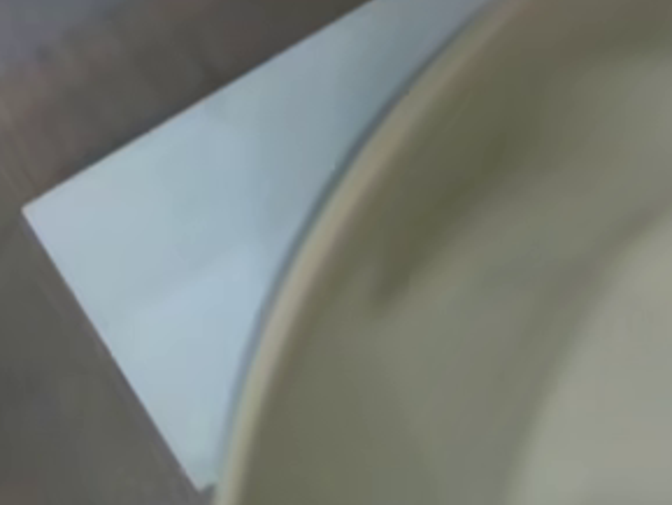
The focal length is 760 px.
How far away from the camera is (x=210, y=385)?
164mm

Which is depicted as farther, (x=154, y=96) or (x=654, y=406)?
(x=154, y=96)

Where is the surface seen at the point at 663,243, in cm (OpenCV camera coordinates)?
(5.5, -0.1, 13.3)

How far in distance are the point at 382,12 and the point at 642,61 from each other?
0.060 m

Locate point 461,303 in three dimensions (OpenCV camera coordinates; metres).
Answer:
(0.019, 0.008, 0.120)

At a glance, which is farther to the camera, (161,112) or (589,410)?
(161,112)

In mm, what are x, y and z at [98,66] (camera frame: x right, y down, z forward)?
(-50, -39, 156)

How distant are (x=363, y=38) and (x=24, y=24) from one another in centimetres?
7.1

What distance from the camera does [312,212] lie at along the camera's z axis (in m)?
0.162

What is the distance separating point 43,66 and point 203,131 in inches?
1.43

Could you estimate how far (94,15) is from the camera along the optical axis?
0.155 meters

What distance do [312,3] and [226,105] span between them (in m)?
0.028

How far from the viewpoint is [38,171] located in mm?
157

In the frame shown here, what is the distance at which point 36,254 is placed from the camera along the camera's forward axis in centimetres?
15.8

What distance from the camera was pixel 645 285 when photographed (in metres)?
0.134

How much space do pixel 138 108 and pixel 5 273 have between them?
1.81 inches

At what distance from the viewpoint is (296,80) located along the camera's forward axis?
161mm

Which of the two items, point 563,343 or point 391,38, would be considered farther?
point 391,38

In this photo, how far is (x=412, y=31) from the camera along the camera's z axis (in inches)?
6.39

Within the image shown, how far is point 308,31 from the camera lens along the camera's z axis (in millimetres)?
161

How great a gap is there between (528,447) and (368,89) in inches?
3.09
